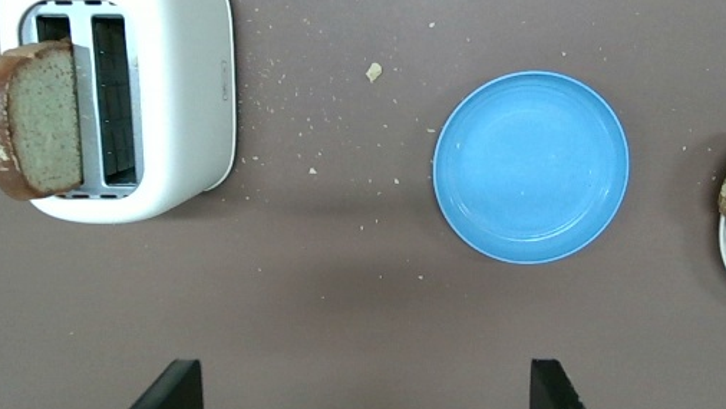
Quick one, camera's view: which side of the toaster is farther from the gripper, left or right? left
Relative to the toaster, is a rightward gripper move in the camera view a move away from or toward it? away from
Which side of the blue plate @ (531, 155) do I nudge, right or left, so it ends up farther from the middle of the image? left
